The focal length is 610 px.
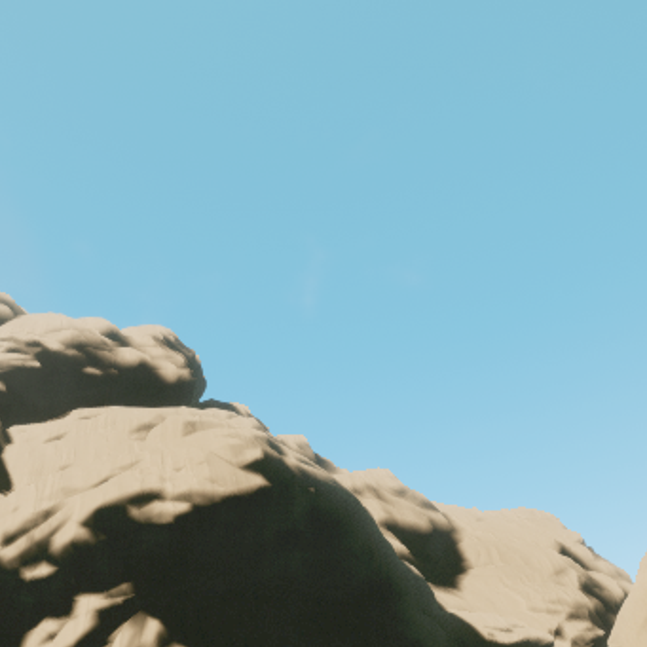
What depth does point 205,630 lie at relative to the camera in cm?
3720

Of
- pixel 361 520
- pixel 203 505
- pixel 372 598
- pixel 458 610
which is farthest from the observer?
pixel 458 610

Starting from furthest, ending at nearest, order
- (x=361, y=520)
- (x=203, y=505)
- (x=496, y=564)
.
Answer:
(x=496, y=564), (x=361, y=520), (x=203, y=505)

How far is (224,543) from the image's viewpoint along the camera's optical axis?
139ft

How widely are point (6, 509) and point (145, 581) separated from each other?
11066 mm

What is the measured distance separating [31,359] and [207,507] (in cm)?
2917

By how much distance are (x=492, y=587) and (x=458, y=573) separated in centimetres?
629

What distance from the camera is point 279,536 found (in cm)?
4610

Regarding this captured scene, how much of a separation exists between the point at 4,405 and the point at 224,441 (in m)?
22.3

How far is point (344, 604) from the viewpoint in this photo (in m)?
47.8

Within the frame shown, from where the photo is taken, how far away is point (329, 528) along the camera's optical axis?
1956 inches

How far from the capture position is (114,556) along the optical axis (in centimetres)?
3789

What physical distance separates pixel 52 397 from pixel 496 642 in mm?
48616

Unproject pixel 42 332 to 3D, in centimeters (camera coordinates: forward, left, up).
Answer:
(6497, 3241, -123)

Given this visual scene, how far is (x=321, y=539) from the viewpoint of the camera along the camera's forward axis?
49205mm

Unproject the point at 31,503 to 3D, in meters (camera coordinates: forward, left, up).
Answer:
(38.99, 20.35, -12.61)

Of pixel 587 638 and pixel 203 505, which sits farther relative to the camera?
pixel 587 638

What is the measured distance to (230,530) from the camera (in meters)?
42.8

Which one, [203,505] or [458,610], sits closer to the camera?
[203,505]

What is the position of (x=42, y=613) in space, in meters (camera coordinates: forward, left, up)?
(35.24, 17.65, -18.27)

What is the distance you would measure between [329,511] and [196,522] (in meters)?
14.1

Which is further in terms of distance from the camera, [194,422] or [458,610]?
[458,610]

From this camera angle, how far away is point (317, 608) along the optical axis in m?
46.2
